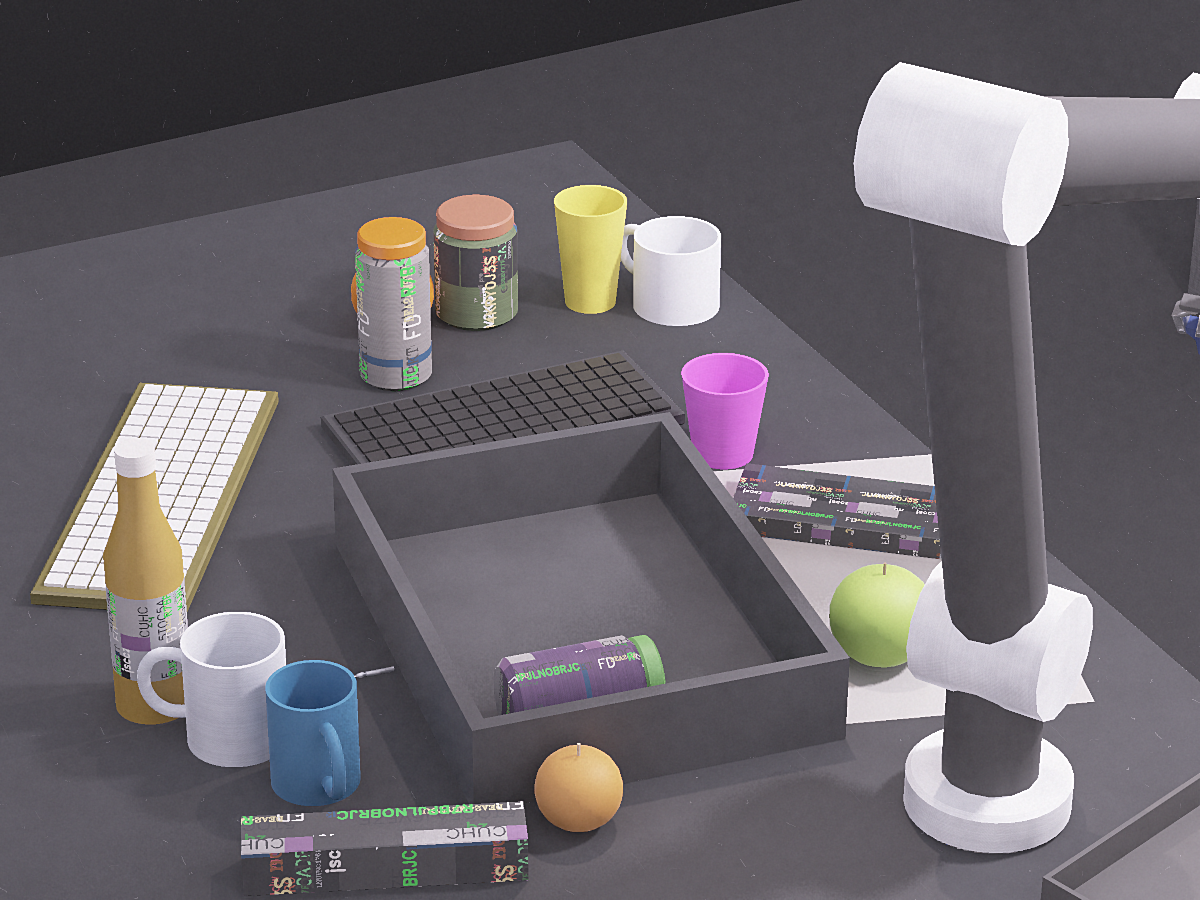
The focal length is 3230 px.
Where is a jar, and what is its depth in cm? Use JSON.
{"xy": [393, 304], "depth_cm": 291.6}
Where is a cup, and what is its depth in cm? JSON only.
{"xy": [724, 406], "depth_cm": 280.5}
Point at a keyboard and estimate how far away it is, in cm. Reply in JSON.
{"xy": [189, 477], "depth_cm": 280.0}
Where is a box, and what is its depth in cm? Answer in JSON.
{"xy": [840, 510], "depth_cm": 274.8}
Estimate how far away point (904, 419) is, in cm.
421.9
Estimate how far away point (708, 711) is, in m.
2.437
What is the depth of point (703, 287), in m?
3.069
